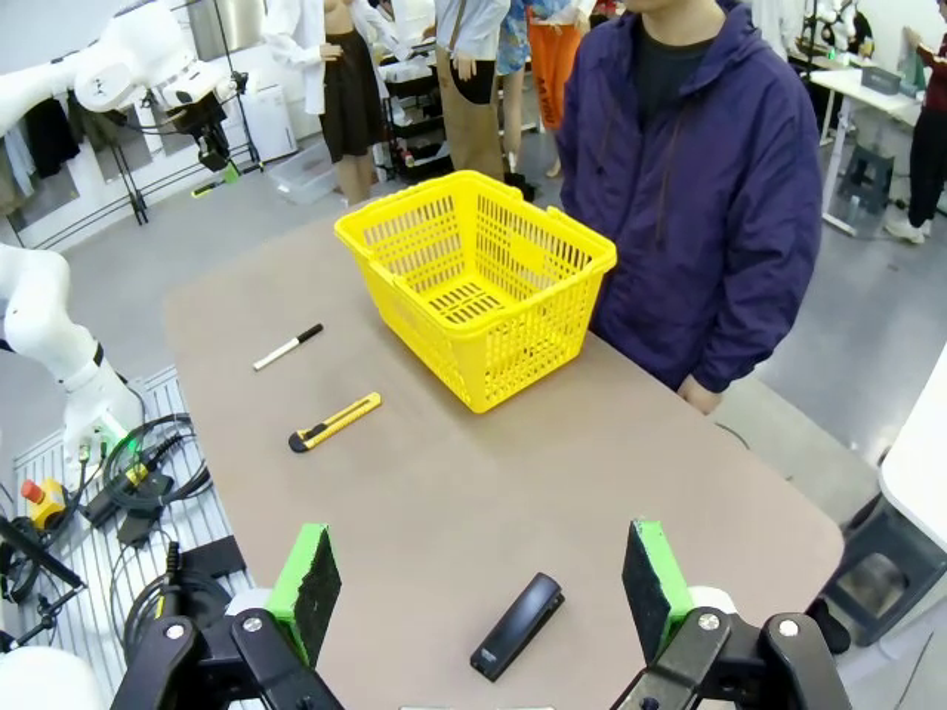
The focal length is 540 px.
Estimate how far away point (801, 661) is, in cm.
7.7
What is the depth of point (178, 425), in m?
0.95
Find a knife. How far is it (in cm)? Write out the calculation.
Pixel: (336, 425)
Edges: (290, 447), (381, 400)
Span in the image = √((381 − 290)² + (447 − 400)²) = 102 px
Physical span ≈ 14.4 cm
Depth = focal length × physical span ÷ span in the image = 540 × 14.4 ÷ 102 = 76.2 cm
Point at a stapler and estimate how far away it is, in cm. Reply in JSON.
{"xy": [517, 624], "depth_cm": 47.5}
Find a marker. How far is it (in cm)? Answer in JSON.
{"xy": [289, 346], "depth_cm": 85.8}
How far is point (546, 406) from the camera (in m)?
0.73
